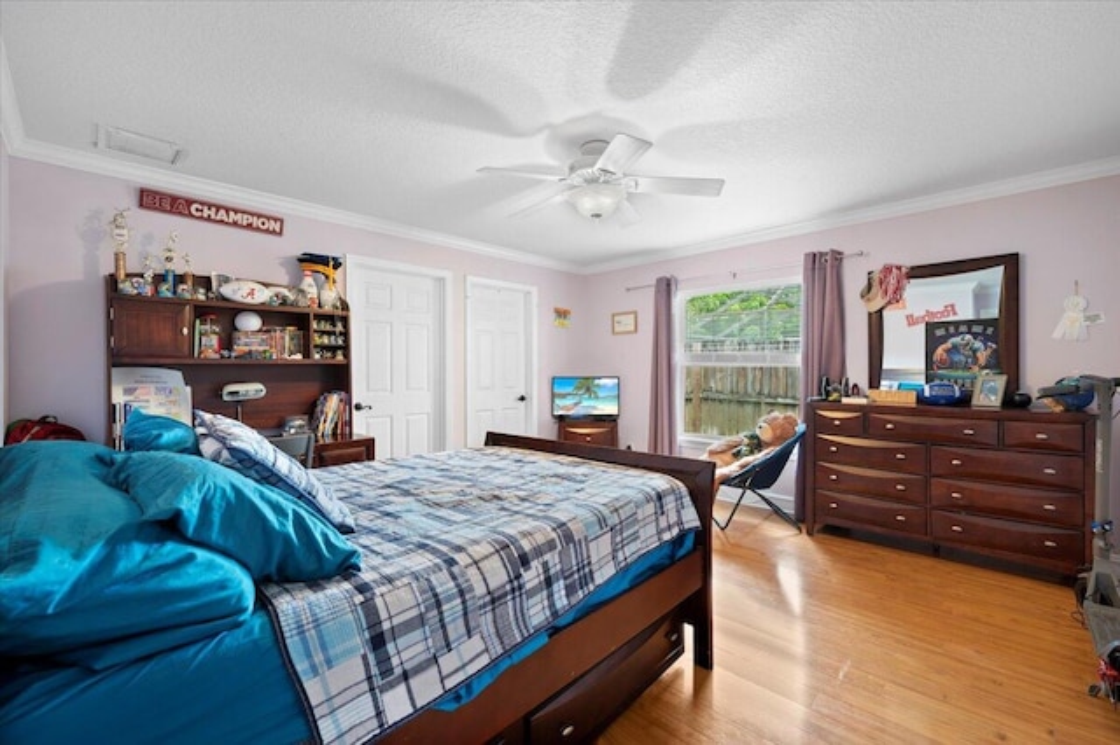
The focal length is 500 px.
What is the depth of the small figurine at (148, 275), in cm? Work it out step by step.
Edge pixels: (147, 254), (149, 296)
Physical size ≈ 24.8 cm
Apparent size = √((149 - 147)² + (296 - 254)²) = 42 px
Distance = focal length · physical size / apparent size = 500 · 24.8 / 42 = 295.2 cm
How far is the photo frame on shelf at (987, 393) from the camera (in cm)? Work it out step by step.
Edge pixels: (991, 372), (986, 409)
Physical size ≈ 23.5 cm
Apparent size = √((991 - 986)² + (409 - 372)²) = 37 px
Distance = focal length · physical size / apparent size = 500 · 23.5 / 37 = 317.6 cm
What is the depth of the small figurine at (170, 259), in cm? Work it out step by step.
Edge pixels: (172, 232), (172, 293)
Physical size ≈ 36.6 cm
Apparent size = 293 - 232 = 61 px
Distance = focal length · physical size / apparent size = 500 · 36.6 / 61 = 300.0 cm
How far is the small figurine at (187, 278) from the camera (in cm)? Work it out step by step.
Edge pixels: (187, 253), (187, 297)
Physical size ≈ 26.8 cm
Apparent size = 297 - 253 = 44 px
Distance = focal length · physical size / apparent size = 500 · 26.8 / 44 = 304.5 cm
